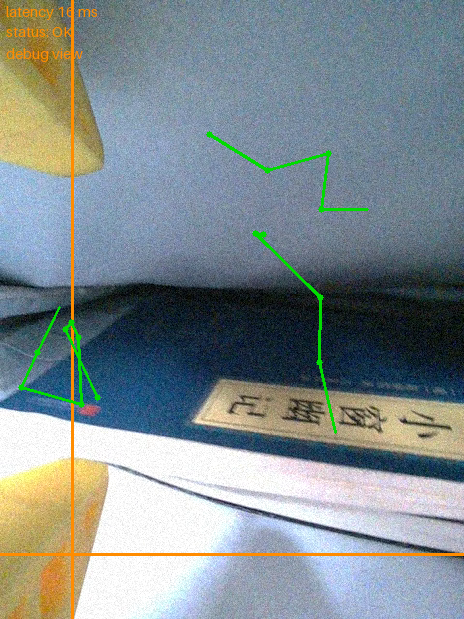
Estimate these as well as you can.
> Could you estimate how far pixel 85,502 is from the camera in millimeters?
76 millimetres
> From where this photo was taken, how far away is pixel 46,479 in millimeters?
84 millimetres
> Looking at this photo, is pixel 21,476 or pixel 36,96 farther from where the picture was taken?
Pixel 21,476
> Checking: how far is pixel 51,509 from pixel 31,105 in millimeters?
74 millimetres
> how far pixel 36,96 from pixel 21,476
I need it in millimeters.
79 millimetres
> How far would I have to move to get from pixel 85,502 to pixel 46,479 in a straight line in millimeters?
14 millimetres
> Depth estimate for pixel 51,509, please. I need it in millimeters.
72 millimetres
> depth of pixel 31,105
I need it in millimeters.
64 millimetres
